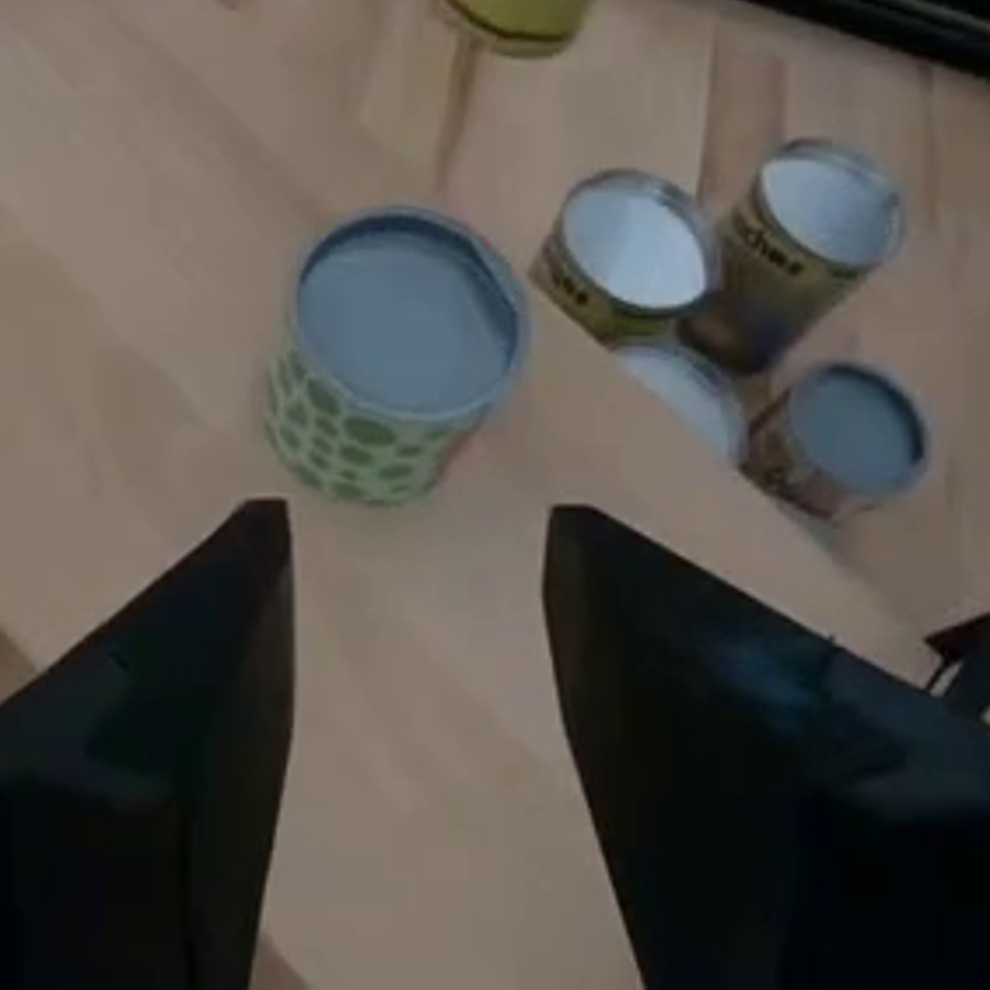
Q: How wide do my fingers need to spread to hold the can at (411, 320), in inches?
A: Approximately 2.2in
